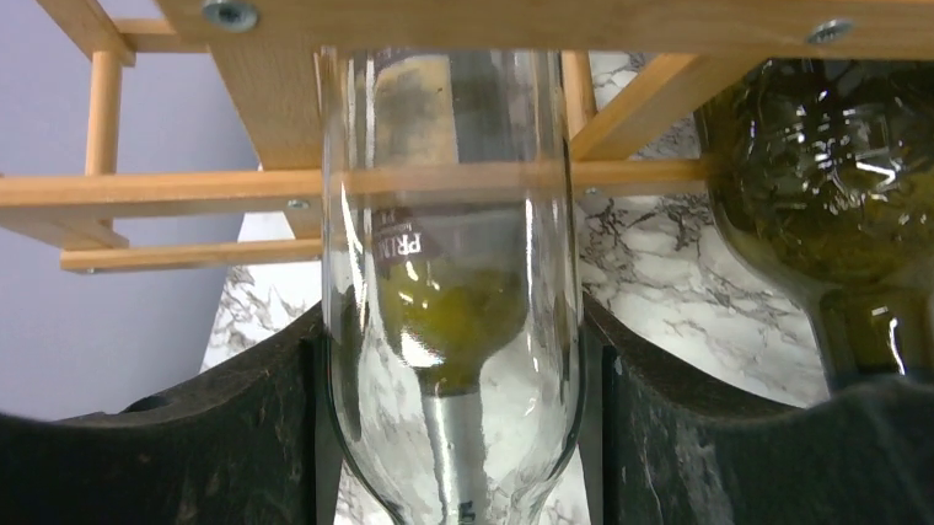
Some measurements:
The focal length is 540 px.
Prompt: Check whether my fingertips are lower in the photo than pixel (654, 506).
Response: No

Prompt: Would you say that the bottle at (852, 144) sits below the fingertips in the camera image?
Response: No

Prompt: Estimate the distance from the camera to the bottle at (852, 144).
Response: 13.7cm

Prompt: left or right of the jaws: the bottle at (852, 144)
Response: Right

